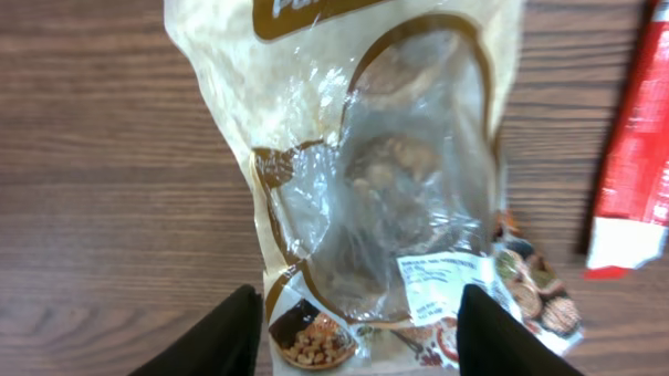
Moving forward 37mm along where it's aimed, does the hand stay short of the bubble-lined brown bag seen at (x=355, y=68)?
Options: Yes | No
Yes
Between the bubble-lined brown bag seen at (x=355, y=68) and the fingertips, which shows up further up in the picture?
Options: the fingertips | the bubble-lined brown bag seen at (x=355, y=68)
the bubble-lined brown bag seen at (x=355, y=68)
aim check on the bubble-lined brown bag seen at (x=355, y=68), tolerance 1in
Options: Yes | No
No
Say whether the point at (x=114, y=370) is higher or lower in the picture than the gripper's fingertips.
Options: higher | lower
lower
